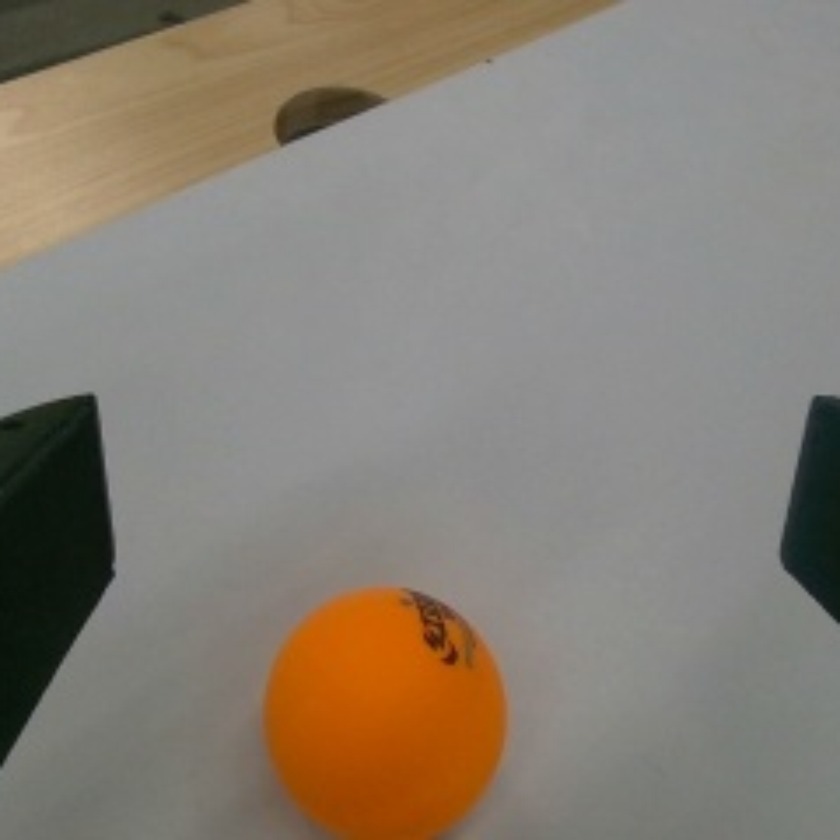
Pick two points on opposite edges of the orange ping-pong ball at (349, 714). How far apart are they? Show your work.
Physical size ≈ 3.9 cm
Endpoints: (264, 714), (505, 714)
Apparent size = 505 − 264 = 241 px
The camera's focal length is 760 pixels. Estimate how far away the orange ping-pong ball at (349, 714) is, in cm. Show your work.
Distance = focal length × physical size / apparent size = 760 × 3.9 / 241 = 12.3 cm
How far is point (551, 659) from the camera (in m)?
0.159
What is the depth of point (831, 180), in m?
0.254
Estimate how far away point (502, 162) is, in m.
0.242
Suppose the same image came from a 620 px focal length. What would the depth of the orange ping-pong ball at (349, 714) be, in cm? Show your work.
Distance = focal length × physical size / apparent size = 620 × 3.9 / 241 = 10.0 cm
